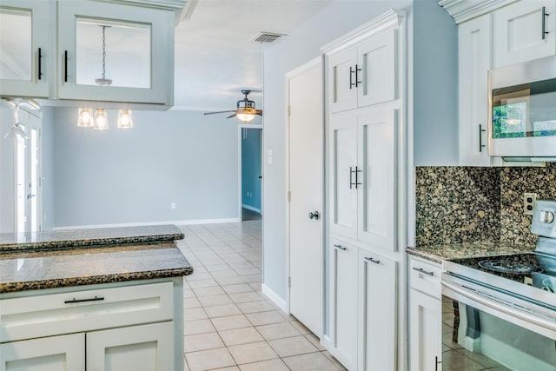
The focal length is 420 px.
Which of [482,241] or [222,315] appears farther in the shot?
[222,315]

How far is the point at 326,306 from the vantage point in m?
3.02

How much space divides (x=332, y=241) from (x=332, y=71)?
3.67ft

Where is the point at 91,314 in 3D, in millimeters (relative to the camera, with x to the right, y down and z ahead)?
(-755, 521, 1723)

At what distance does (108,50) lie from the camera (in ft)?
6.57

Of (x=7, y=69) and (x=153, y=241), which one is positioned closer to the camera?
(x=7, y=69)

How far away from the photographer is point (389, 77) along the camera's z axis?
2.22 meters

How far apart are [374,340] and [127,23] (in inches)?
83.6

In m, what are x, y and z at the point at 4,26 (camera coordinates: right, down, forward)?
(-1.24, -0.72, 1.92)

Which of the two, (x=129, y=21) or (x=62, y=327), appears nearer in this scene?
(x=62, y=327)

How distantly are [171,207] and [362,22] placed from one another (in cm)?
700

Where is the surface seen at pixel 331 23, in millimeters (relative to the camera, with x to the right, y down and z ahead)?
(368, -1113, 2926)

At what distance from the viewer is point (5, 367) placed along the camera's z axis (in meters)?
1.61

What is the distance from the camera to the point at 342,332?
2.74 meters

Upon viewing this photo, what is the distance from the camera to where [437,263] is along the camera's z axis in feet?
6.35

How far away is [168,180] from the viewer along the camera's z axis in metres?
8.77

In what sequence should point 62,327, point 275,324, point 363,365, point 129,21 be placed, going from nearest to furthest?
point 62,327 < point 129,21 < point 363,365 < point 275,324

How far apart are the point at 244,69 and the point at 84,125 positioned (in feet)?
6.39

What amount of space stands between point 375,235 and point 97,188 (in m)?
7.14

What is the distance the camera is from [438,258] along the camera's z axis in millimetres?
1934

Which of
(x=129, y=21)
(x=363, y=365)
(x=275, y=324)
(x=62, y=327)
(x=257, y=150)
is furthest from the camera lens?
(x=257, y=150)

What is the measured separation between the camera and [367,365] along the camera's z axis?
2461 millimetres

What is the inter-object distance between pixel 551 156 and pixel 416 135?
59 cm
